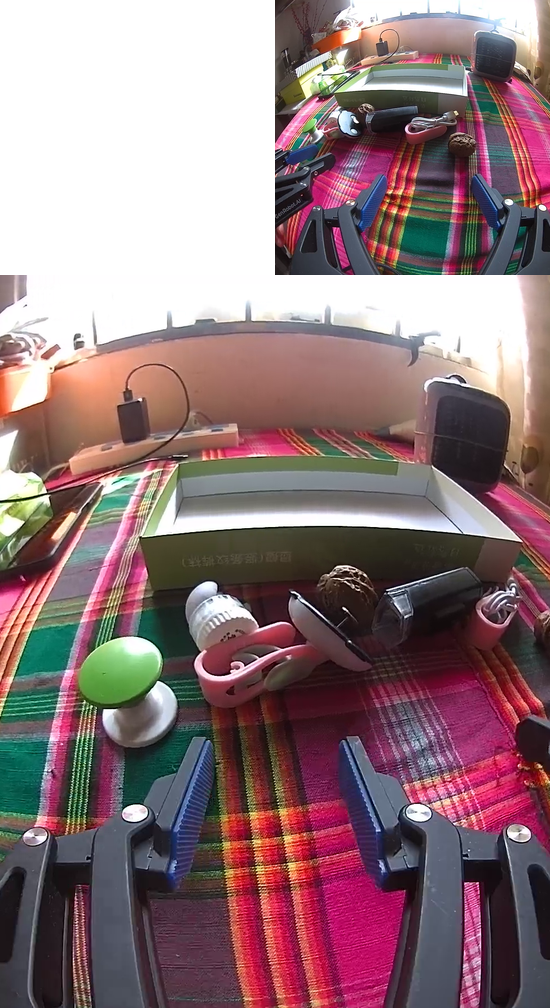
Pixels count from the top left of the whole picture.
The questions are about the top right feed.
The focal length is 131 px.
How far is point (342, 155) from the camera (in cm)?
14.1
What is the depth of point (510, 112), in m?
0.194
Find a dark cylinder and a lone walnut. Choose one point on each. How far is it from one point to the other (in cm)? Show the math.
Dark cylinder: pixel (390, 121), depth ≈ 15.1 cm
Lone walnut: pixel (462, 143), depth ≈ 12.2 cm
Difference across the image ≈ 8.2 cm
Depth difference = 15.1 − 12.2 = 2.9 cm
Straight-line distance = √(difference across the image² + depth difference²) = √(8.2² + 2.9²) = 8.7 cm
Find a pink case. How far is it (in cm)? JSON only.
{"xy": [425, 132], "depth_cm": 14.2}
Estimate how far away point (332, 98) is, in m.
0.260
